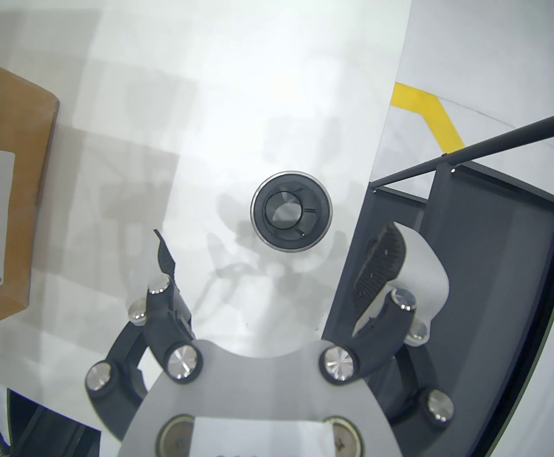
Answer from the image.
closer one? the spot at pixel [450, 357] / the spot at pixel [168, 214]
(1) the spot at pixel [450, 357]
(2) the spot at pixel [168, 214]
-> (2) the spot at pixel [168, 214]
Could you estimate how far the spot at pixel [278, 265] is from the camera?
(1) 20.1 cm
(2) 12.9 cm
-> (1) 20.1 cm
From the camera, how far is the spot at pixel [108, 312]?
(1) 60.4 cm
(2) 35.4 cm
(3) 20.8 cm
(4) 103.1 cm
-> (3) 20.8 cm
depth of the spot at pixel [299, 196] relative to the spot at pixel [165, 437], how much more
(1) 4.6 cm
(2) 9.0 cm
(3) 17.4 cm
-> (2) 9.0 cm
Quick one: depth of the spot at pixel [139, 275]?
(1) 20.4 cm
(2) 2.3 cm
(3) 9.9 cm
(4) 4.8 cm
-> (1) 20.4 cm
